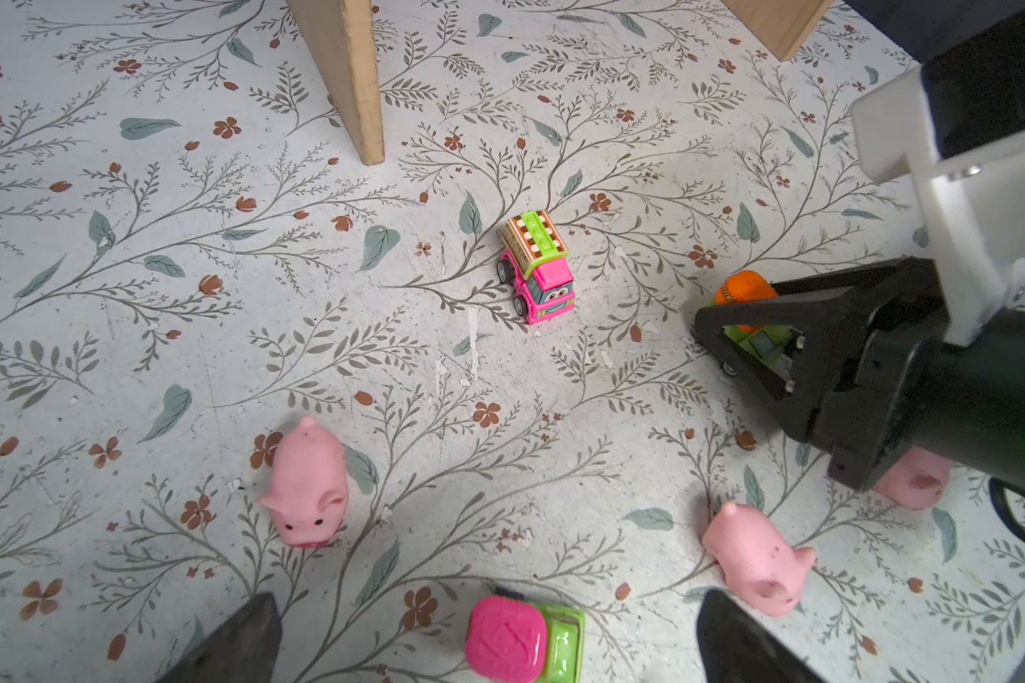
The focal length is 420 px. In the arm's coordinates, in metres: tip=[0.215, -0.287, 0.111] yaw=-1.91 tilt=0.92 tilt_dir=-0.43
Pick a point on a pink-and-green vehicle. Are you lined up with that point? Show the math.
Pink-and-green vehicle: pixel (524, 643)
Going straight down, the gripper lands at: (456, 605)
Gap right in the image ~ 0.022 m
Gap up in the image ~ -0.010 m
Image right, in the arm's axes = (cos(yaw), sin(yaw)) = (cos(-1.91), sin(-1.91)) = (-0.333, -0.943)
Image up, in the arm's axes = (-sin(yaw), cos(yaw)) = (0.943, -0.333)
Move = gap right * image right + gap up * image up = 0.022 * (-0.333, -0.943) + (-0.010) * (0.943, -0.333) = (-0.017, -0.017) m
New position = tip + move = (0.215, -0.287) + (-0.017, -0.017) = (0.198, -0.304) m
Distance to move = sqrt((-0.017)**2 + (-0.017)**2) = 0.024 m
Lined up (within 0.02 m)? 0.024 >= 0.02, so no
